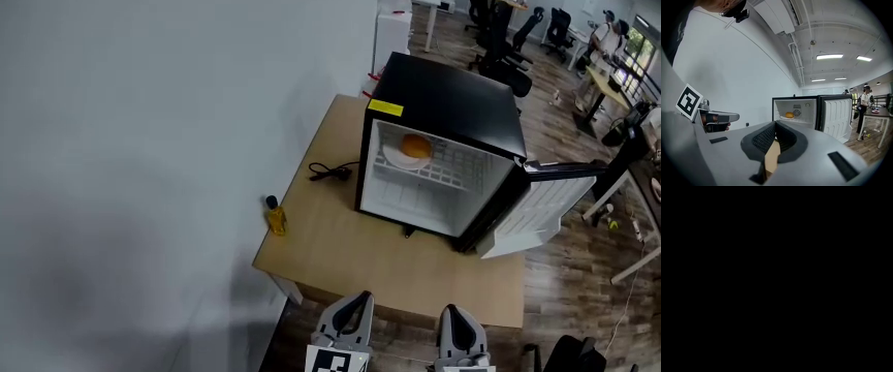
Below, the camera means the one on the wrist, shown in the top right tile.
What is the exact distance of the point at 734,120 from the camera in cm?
12.4

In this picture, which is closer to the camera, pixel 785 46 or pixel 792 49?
pixel 792 49

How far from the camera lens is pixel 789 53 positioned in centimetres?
215.1

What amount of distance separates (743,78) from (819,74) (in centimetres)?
485.0

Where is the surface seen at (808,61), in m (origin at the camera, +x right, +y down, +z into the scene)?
(1.777, -1.774, 2.595)

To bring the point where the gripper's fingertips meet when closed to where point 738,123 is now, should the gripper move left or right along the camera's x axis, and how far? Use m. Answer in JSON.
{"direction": "left", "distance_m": 0.391}

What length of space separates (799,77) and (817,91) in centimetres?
225.9

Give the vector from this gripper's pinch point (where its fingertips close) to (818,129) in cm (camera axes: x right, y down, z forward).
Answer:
(27.1, 18.1, 15.6)

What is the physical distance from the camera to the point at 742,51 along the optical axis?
1.681 ft

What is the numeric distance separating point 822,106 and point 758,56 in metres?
0.993

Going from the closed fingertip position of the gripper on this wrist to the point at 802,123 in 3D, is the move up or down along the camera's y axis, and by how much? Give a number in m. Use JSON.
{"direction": "down", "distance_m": 0.200}

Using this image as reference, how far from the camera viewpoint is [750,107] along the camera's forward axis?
600mm

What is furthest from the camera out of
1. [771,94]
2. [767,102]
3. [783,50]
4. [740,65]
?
[783,50]

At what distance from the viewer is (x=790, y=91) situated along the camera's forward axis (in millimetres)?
2074

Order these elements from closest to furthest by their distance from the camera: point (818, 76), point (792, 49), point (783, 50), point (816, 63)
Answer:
1. point (792, 49)
2. point (783, 50)
3. point (816, 63)
4. point (818, 76)

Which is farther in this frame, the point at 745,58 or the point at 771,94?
the point at 771,94

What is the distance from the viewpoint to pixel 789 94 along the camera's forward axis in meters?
1.971

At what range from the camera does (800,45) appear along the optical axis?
180.8 centimetres

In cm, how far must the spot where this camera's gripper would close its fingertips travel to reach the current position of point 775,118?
45.7

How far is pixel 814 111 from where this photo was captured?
1.101ft

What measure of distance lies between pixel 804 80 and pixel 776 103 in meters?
4.679

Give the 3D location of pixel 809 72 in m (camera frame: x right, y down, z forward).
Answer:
(2.380, -1.490, 3.576)

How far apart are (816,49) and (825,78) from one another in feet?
9.997

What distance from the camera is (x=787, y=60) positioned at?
2.173 metres

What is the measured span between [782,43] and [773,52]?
996 millimetres

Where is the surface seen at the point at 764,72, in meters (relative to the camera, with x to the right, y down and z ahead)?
(-0.208, -0.349, 0.871)

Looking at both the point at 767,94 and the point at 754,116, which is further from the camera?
the point at 767,94
